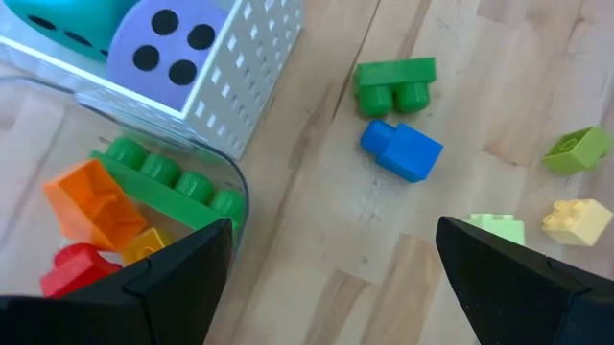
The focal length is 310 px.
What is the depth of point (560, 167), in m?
0.26
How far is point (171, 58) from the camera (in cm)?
19.2
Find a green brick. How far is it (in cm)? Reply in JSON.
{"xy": [395, 84], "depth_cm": 25.0}
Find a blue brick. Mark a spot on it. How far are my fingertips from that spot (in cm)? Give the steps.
Where the fingertips would meet: pixel (338, 229), depth ≈ 11.0 cm
Blue brick: pixel (402, 151), depth ≈ 24.0 cm
Ahead = object depth - fingertip depth = 24.0 - 11.0 = 13.0 cm
Right of the fingertips ≈ 6.2 cm
Down from the fingertips ≈ -3.7 cm
Straight-line distance = √(ahead² + right² + down²) = √(13.0² + 6.2² + (-3.7)²) = 14.9 cm
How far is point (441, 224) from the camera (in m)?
0.11
